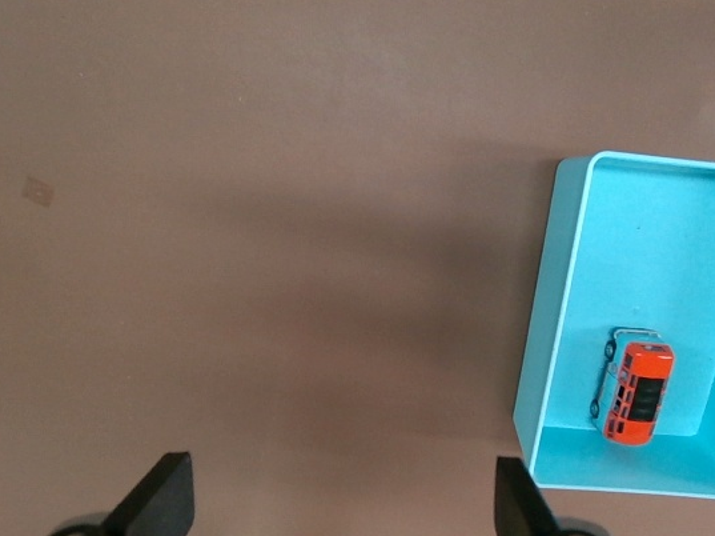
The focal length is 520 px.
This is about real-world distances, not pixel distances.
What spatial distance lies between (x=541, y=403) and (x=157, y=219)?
415 millimetres

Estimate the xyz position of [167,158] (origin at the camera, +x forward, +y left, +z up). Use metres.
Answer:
(0.524, 0.189, 0.109)

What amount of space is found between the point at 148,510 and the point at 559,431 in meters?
0.542

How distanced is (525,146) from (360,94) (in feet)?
0.562

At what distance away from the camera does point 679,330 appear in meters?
0.545

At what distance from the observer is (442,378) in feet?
1.858

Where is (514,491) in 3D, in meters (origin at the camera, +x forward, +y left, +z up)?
(0.124, -0.039, -0.055)

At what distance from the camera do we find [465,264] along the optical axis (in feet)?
1.764

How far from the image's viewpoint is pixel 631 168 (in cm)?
50.7

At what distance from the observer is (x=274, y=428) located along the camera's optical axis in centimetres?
58.6

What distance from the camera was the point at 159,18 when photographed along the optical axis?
49.5 centimetres

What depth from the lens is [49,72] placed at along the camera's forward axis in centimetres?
51.0

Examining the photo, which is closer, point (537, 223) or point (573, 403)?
point (537, 223)

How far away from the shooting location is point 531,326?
53.4 cm

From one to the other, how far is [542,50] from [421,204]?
0.187 meters

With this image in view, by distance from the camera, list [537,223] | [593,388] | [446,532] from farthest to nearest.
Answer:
[446,532] → [593,388] → [537,223]

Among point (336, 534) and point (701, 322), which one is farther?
point (336, 534)

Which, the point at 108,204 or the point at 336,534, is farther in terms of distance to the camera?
the point at 336,534

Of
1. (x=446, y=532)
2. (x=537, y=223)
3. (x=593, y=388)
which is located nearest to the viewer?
(x=537, y=223)

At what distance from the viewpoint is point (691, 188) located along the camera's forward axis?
20.07 inches

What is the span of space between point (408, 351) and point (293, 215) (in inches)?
7.49

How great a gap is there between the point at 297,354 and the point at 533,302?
26.1 cm

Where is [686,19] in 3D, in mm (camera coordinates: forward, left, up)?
(478, -314, 237)
